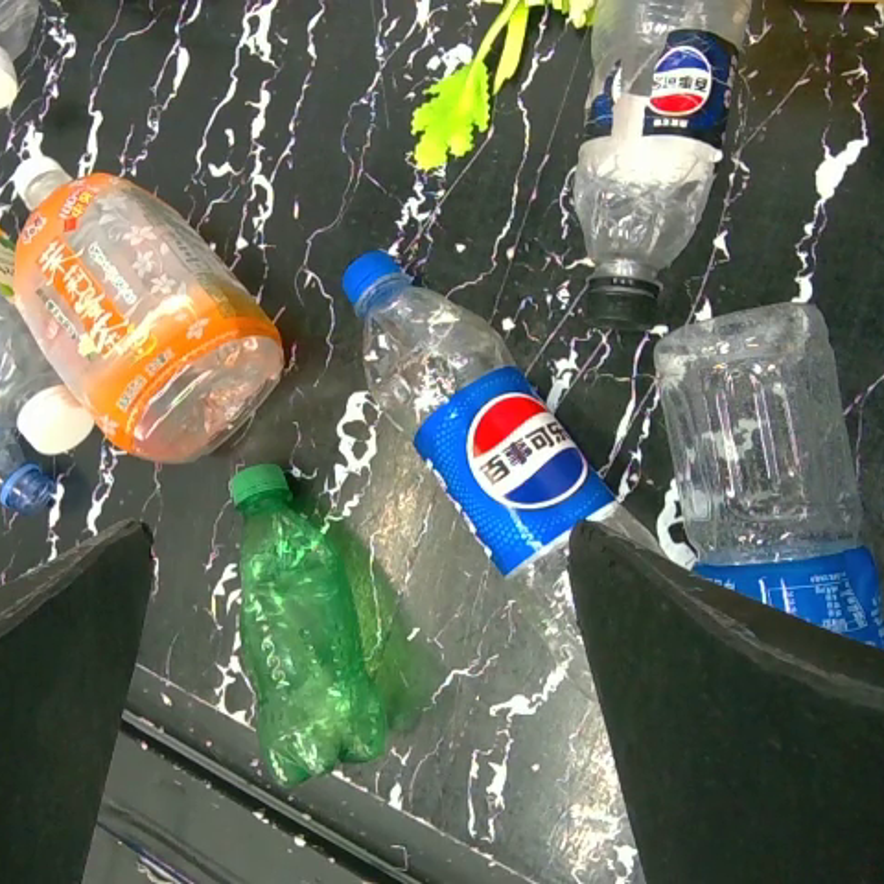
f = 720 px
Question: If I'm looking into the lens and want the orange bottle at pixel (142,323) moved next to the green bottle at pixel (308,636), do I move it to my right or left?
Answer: left

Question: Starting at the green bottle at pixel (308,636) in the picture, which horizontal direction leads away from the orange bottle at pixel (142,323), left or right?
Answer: right

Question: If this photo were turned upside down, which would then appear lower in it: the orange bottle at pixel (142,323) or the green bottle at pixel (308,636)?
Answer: the orange bottle

